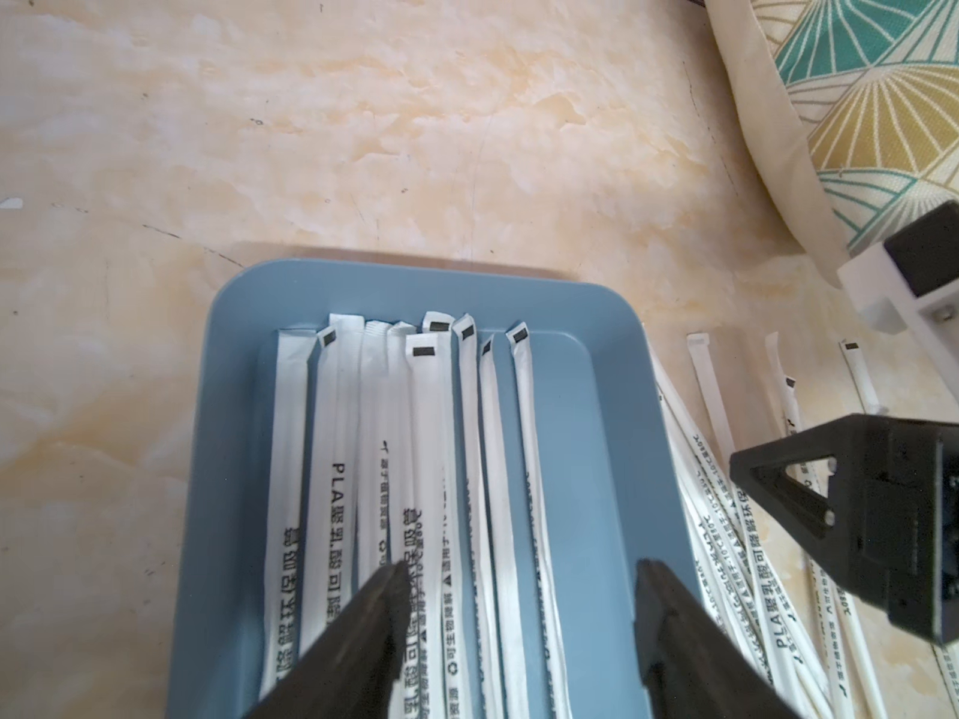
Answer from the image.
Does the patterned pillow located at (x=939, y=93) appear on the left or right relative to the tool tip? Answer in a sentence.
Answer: The lateral correction needed for the patterned pillow is to the right.
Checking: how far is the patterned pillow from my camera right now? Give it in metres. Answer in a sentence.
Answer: The distance from the camera to the patterned pillow is 0.231m.
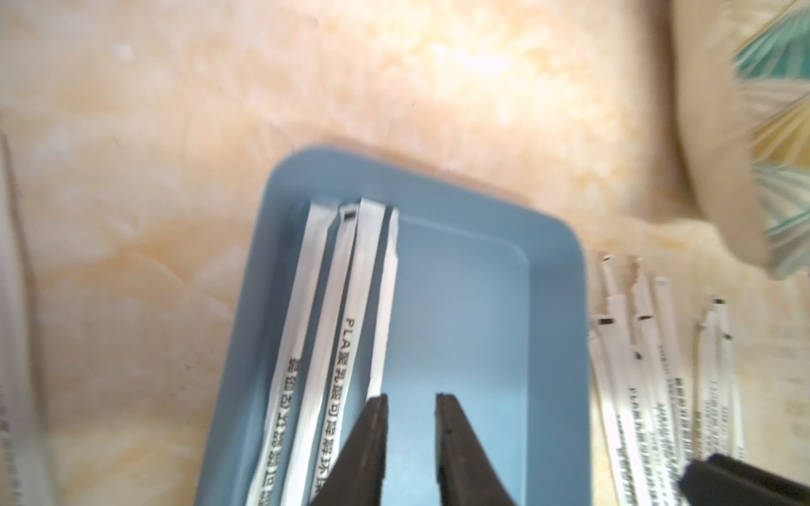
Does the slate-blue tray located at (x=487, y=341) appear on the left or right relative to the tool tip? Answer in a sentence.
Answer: The lateral correction needed for the slate-blue tray is to the right.
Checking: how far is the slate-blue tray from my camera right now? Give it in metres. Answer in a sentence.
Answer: The distance from the camera to the slate-blue tray is 0.186m.
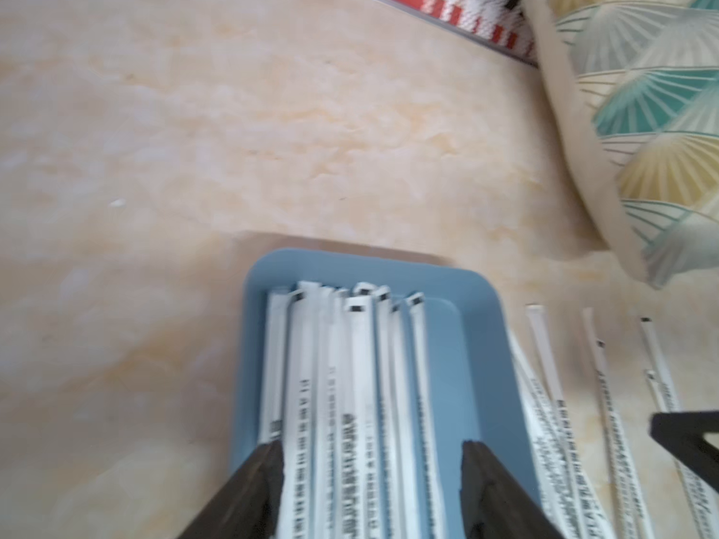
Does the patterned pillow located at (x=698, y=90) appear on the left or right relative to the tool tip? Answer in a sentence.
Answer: The lateral correction needed for the patterned pillow is to the right.
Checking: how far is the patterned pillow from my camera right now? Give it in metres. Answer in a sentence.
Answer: The distance from the camera to the patterned pillow is 0.292m.
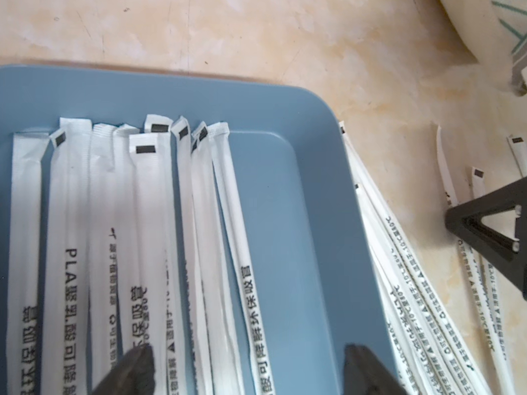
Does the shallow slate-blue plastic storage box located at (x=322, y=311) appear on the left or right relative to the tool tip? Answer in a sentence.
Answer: The lateral correction needed for the shallow slate-blue plastic storage box is to the right.
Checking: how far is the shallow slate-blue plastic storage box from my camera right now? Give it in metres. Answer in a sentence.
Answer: The distance from the camera to the shallow slate-blue plastic storage box is 0.196m.
